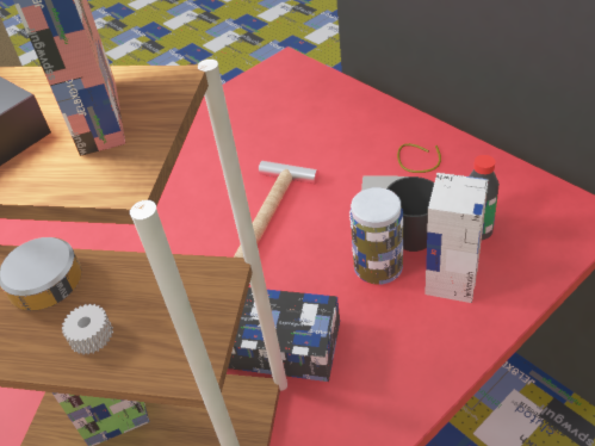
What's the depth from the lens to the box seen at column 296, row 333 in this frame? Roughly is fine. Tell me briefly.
About 93 centimetres.
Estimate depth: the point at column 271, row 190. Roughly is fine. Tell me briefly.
120 centimetres from the camera.
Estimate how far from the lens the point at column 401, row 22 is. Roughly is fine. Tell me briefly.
Roughly 150 centimetres.
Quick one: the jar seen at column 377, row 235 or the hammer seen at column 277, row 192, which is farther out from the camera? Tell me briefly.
The hammer, I'd say.
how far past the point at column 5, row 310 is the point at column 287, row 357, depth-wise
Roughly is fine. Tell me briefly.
About 18 centimetres further away.
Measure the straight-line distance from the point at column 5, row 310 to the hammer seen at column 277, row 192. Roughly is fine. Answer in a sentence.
That's roughly 55 centimetres.
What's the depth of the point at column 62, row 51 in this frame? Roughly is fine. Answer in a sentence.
The depth is 44 centimetres.
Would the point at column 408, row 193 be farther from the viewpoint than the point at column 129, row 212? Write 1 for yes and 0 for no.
1
